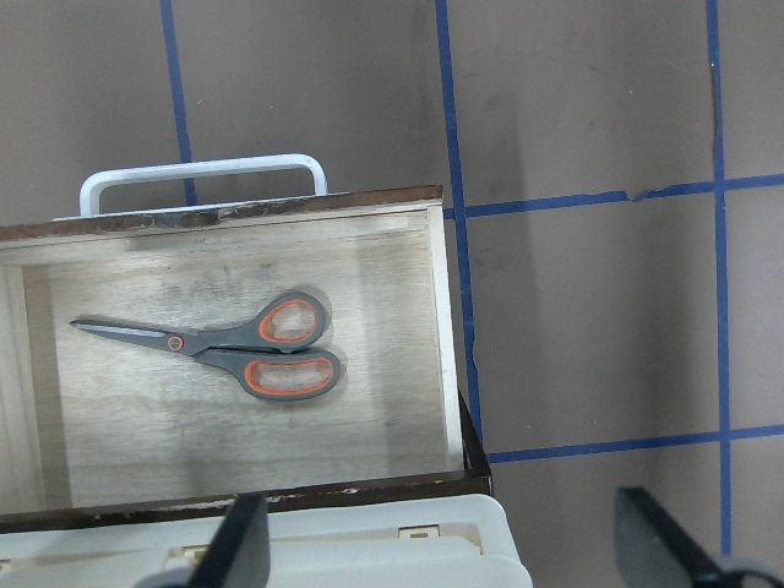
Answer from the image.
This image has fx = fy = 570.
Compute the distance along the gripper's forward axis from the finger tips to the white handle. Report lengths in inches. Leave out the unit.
9.5

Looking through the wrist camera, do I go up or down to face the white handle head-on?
up

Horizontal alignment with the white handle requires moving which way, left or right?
left

